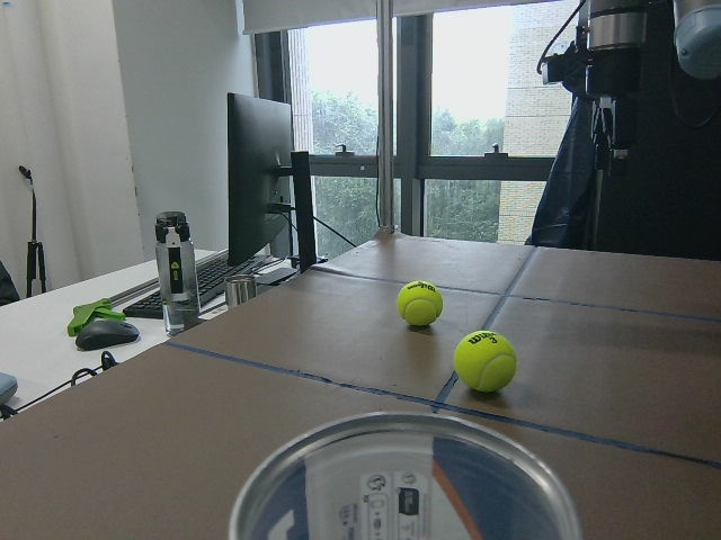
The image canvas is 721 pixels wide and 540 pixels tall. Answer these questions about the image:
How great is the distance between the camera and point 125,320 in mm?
1133

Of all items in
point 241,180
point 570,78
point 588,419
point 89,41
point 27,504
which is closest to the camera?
point 27,504

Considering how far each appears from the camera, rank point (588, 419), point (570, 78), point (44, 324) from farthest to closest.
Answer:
point (44, 324), point (570, 78), point (588, 419)

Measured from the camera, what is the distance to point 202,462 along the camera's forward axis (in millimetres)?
476

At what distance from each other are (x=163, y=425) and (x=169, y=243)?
0.513 meters

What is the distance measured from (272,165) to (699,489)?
1.022m

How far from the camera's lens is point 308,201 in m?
1.245

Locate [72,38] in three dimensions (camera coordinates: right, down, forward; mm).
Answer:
(-1245, -1013, 2251)

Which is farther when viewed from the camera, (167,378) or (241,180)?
(241,180)

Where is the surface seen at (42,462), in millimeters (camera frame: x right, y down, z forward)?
(-294, 175, 481)

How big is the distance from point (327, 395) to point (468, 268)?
1.927 feet

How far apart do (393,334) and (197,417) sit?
0.310 meters

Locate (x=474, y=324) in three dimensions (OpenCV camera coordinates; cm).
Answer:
(17.2, 7.8, 79.4)

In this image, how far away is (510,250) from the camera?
4.075 feet

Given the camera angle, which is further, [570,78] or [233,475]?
[570,78]

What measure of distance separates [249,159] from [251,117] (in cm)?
8.4

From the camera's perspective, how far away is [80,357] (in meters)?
0.945

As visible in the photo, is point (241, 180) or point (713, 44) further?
point (241, 180)

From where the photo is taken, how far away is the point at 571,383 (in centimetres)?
60.8

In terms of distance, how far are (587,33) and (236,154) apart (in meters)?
0.625

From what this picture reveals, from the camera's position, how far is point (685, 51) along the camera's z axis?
23.25 inches

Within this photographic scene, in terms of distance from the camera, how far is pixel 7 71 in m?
2.368

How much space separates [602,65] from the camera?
0.692m
